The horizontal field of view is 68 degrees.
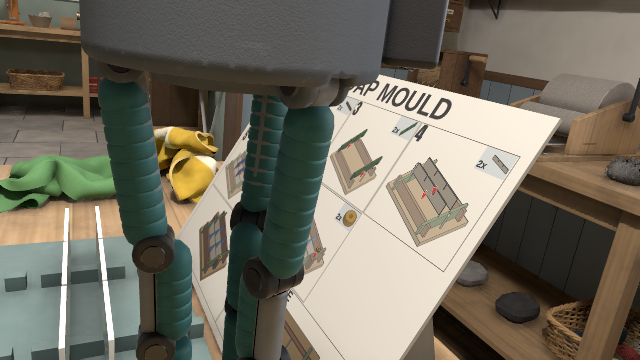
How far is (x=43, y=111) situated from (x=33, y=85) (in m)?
0.377

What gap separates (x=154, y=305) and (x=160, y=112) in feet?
12.858

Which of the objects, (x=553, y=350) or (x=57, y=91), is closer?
(x=553, y=350)

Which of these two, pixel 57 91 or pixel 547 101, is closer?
pixel 547 101

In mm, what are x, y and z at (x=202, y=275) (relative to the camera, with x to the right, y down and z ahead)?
(-134, 109, 545)

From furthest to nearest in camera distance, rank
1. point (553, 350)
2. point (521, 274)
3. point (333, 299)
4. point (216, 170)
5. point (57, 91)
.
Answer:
1. point (57, 91)
2. point (521, 274)
3. point (553, 350)
4. point (216, 170)
5. point (333, 299)

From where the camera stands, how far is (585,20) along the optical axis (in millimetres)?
1867

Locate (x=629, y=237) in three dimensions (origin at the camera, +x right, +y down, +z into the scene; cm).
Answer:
(73.4, 13.6, 113.6)

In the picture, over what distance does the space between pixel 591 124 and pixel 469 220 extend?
130.3 cm

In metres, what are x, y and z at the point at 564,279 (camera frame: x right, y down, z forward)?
(1.013, 0.412, 1.985)

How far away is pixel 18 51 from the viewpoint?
4.990 m

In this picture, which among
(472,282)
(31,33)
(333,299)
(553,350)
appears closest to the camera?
(333,299)

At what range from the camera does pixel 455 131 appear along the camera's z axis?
1.153 feet

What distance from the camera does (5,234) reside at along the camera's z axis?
62.6cm

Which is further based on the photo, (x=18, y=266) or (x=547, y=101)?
(x=547, y=101)

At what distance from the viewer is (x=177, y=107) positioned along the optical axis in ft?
12.816

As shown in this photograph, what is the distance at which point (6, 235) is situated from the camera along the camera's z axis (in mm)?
624

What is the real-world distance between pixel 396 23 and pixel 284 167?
6.4 cm

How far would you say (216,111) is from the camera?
3084 mm

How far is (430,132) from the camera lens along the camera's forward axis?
0.371 m

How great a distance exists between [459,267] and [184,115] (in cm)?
389.3

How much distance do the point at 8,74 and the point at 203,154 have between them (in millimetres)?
4822

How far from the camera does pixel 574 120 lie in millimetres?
1371
